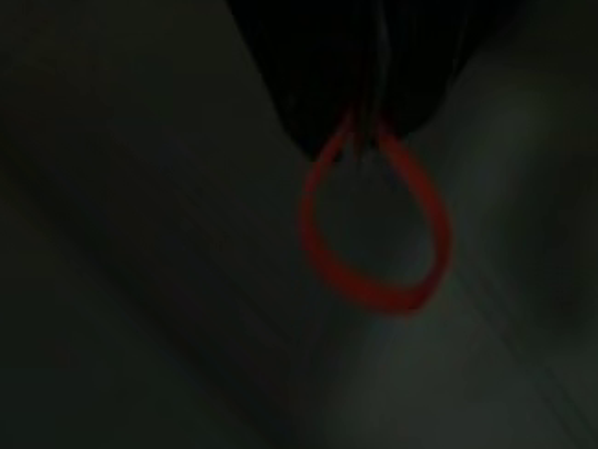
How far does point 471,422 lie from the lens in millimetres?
818

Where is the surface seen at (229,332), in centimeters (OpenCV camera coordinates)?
(-7.7, 11.8, 79.6)

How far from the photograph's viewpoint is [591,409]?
82.3 centimetres

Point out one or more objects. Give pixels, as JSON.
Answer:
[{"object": "thin red ring", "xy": [374, 223]}]

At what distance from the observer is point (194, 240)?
789 mm

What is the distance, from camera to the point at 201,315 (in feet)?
2.610

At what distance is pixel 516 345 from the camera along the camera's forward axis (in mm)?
798

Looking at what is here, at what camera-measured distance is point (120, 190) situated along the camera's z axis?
788 mm

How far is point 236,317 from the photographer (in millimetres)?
792

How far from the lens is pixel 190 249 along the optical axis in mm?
790
